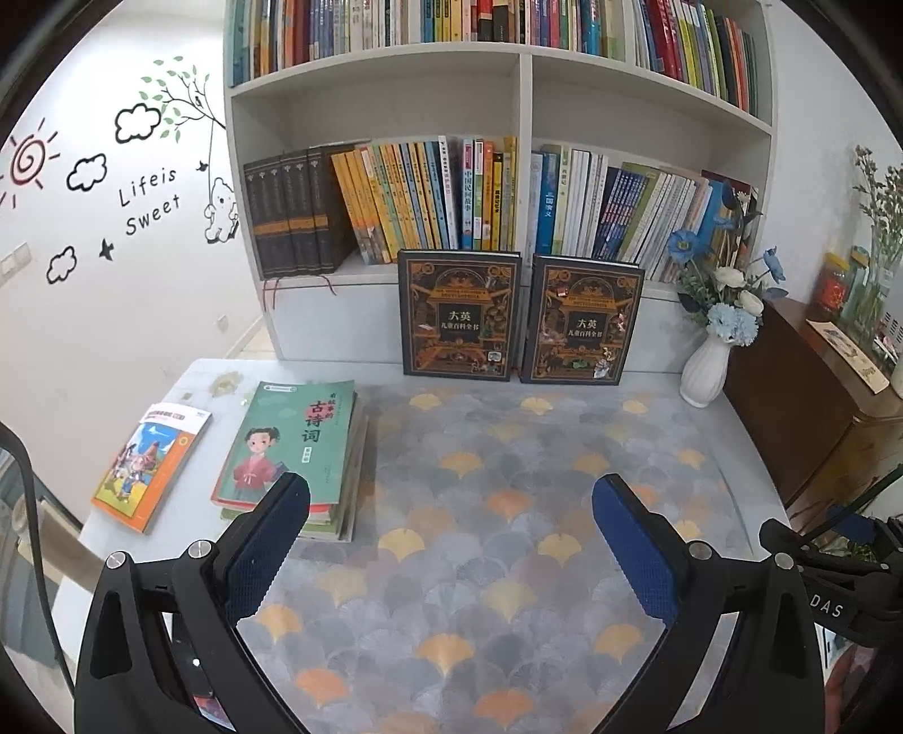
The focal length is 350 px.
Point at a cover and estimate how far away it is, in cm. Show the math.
Location: (459, 299)
Opposite edges: (400, 312), (516, 316)
Apparent size = √((516 - 400)² + (316 - 312)²) = 116 px
Real size ≈ 19.3 cm
Depth = focal length · real size / apparent size = 350 · 19.3 / 116 = 58.2 cm
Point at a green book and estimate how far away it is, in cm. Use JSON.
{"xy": [293, 427], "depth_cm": 44.8}
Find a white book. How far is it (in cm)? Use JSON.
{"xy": [534, 156], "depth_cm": 46.3}
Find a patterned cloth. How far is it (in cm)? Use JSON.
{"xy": [478, 605], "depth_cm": 32.2}
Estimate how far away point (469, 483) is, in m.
0.456
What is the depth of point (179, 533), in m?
0.360
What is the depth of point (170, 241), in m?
1.257
